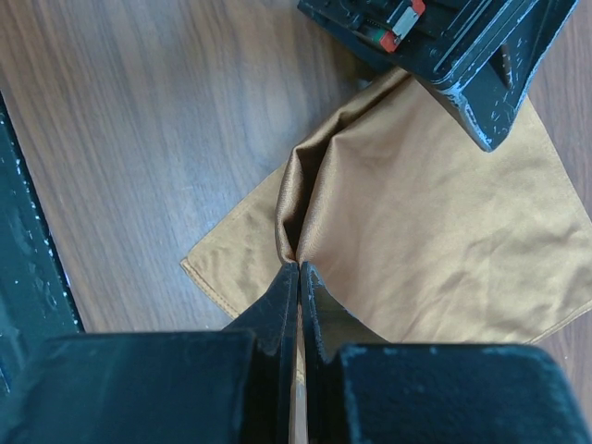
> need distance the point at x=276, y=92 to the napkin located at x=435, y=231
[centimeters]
15.3 centimeters
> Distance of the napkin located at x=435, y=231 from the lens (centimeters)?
Close to 27.2 centimeters.
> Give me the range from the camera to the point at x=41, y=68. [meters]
The camera is 0.231 meters from the point at x=41, y=68.
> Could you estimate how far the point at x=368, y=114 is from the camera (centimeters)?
23.9 centimeters.
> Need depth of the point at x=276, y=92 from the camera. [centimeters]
Roughly 24.5 centimeters from the viewpoint.
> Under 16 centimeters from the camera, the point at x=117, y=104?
no
